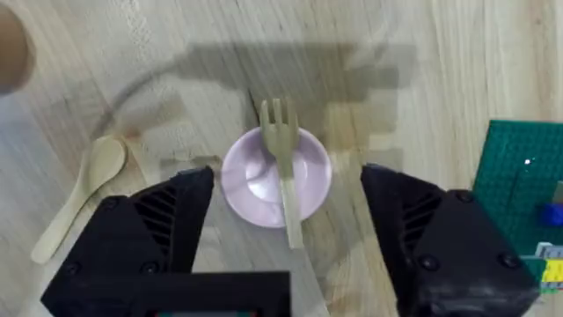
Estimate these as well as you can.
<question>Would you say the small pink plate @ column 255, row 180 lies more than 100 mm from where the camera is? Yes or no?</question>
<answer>Yes</answer>
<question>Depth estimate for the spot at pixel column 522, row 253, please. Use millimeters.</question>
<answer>The depth is 291 mm.</answer>
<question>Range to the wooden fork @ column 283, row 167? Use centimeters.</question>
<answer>About 22.5 cm.</answer>
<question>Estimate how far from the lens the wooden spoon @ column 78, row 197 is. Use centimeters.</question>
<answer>Around 22.7 cm.</answer>
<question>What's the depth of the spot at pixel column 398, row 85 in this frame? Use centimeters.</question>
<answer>I'd estimate 23.5 cm.</answer>
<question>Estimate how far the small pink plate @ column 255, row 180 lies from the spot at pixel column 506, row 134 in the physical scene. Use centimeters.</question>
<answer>I'd say 20.2 cm.</answer>
